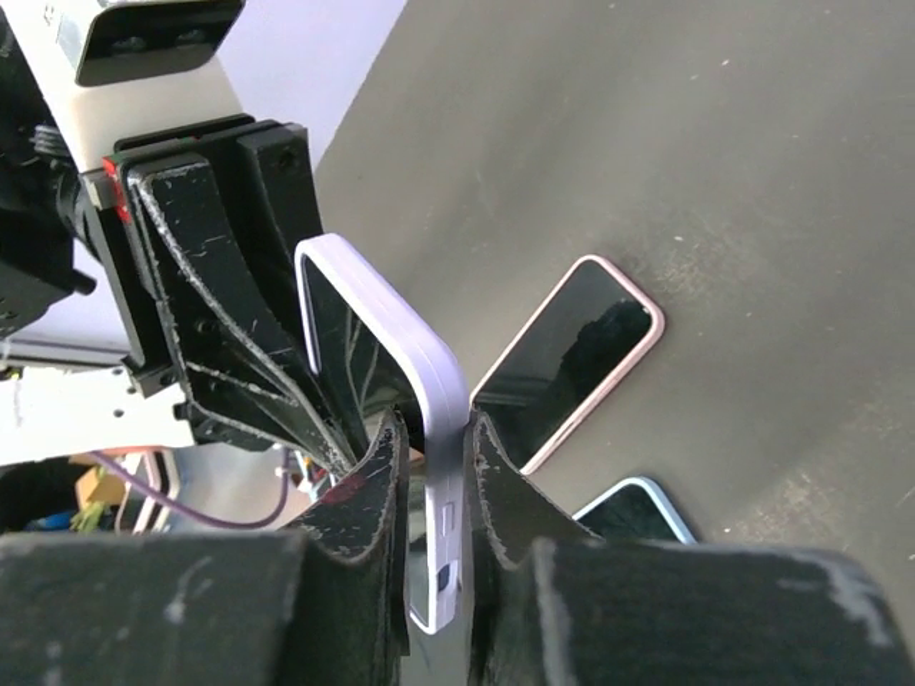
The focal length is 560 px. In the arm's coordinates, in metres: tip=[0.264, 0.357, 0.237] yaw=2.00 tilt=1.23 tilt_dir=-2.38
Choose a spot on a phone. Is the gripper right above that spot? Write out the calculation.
Phone: pixel (595, 325)
Where the gripper would land: (716, 451)
Offset right in the picture ≈ -0.062 m
Offset up in the picture ≈ 0.080 m
Picture right, in the arm's axes = (cos(yaw), sin(yaw)) = (cos(2.00), sin(2.00)) = (-0.416, 0.909)
Picture up, in the arm's axes = (-sin(yaw), cos(yaw)) = (-0.909, -0.416)
Move = offset right * picture right + offset up * picture up = -0.062 * (-0.416, 0.909) + 0.080 * (-0.909, -0.416) = (-0.047, -0.090) m
Goal = tip + move = (0.264, 0.357) + (-0.047, -0.090) = (0.217, 0.267) m
Distance to move = sqrt((-0.047)^2 + (-0.090)^2) = 0.102 m
Lined up (within 0.02 m)? 0.102 >= 0.02, so no
